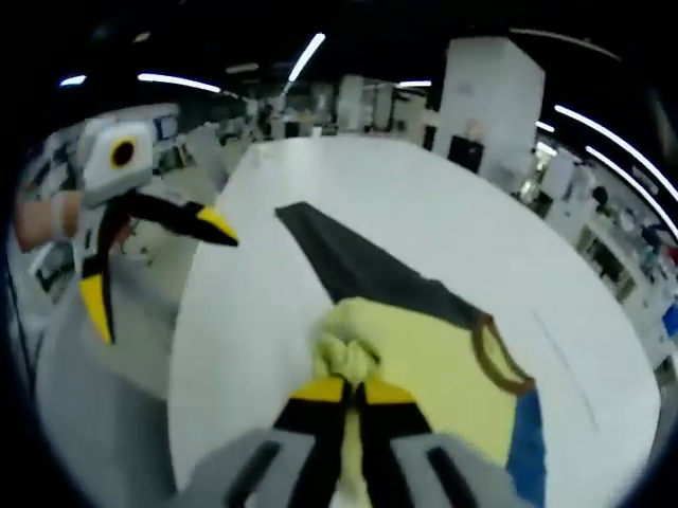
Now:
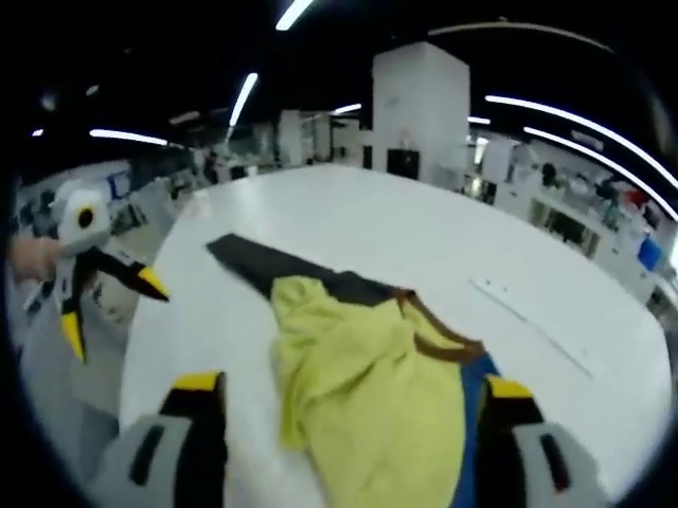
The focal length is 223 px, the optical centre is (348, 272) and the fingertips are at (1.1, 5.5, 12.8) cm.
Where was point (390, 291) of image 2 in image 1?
[474, 314]
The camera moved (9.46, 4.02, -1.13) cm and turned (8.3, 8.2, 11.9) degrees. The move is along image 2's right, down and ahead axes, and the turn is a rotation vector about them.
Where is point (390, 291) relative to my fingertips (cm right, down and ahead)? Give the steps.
Same point in image 1: (474, 314)
Lens distortion: too large to triangulate
Depth by eye ≈ 31.8 cm
Right of the camera = (x − centre x) × depth / focal length = (390 − 348) × 31.8 / 223 = 6.0 cm
Down from the camera = (y − centre y) × depth / focal length = (291 − 272) × 31.8 / 223 = 2.7 cm
From the fingertips = (right, down, depth) − fingertips = (6.0, 2.7, 31.8) − (1.1, 5.5, 12.8) = (4.9, -2.8, 19.0) cm
Between the fingers? no
